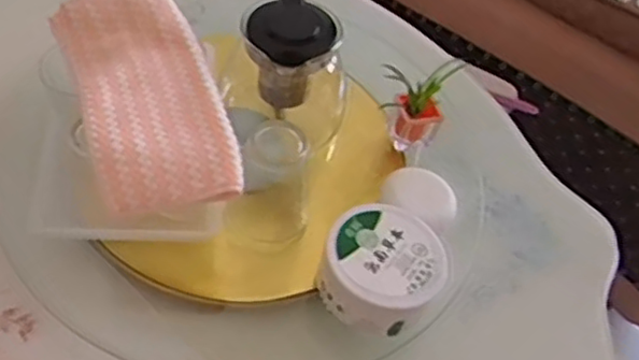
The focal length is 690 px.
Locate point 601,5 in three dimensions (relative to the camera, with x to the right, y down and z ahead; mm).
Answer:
(516, -327, 1363)

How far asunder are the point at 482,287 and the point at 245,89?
302 millimetres

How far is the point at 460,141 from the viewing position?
774 mm

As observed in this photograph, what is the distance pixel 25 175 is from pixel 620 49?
1.15 m

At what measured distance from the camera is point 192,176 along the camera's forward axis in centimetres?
52.5

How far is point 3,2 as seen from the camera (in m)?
0.95

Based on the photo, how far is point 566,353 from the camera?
667 millimetres

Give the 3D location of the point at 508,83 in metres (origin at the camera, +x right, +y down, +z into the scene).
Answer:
(0.362, -0.192, 1.420)

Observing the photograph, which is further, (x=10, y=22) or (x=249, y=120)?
(x=10, y=22)

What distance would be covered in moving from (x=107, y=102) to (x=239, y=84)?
218 mm

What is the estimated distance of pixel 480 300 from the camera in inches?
26.39

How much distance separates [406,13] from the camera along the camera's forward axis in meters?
1.59

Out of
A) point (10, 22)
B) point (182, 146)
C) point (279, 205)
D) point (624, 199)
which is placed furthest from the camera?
point (624, 199)

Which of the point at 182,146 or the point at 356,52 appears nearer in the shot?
the point at 182,146

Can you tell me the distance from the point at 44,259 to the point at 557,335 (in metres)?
0.46

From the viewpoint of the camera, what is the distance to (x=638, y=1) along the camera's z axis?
4.426ft

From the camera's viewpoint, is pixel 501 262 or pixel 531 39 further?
pixel 531 39

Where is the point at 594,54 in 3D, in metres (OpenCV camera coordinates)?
(0.508, -0.240, 1.386)

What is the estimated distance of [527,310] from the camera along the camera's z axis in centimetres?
67.1

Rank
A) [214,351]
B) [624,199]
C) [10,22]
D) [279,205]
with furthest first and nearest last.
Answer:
[624,199]
[10,22]
[279,205]
[214,351]

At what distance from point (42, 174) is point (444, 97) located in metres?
0.44

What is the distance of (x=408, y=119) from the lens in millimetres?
698
